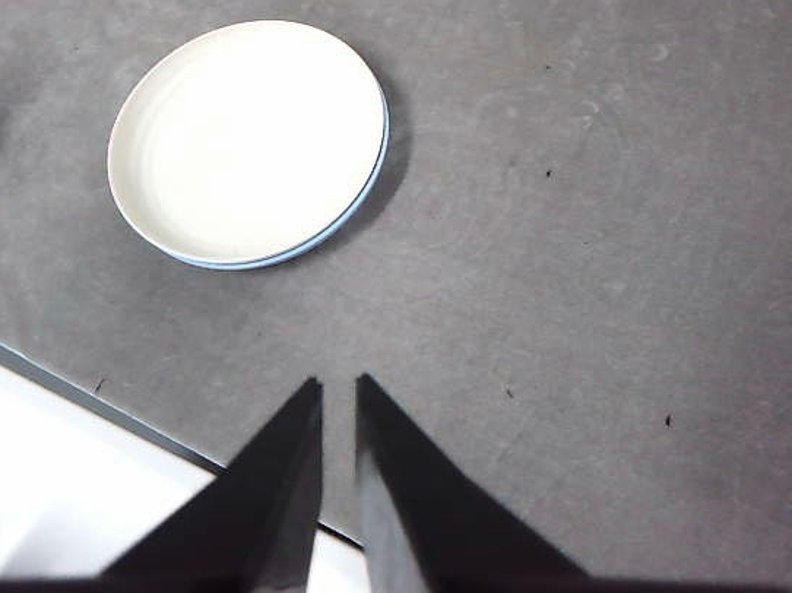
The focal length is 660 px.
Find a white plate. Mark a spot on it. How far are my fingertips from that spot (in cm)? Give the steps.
Where the fingertips would meet: pixel (341, 398), depth ≈ 12.3 cm
White plate: pixel (247, 140), depth ≈ 48.9 cm
Ahead = object depth - fingertip depth = 48.9 - 12.3 = 36.6 cm
Right of the fingertips ≈ -6.7 cm
Down from the fingertips ≈ -10.4 cm
Straight-line distance = √(ahead² + right² + down²) = √(36.6² + (-6.7)² + (-10.4)²) = 38.6 cm
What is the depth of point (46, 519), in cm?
41.3
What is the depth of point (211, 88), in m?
0.52
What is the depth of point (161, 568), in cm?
6.7
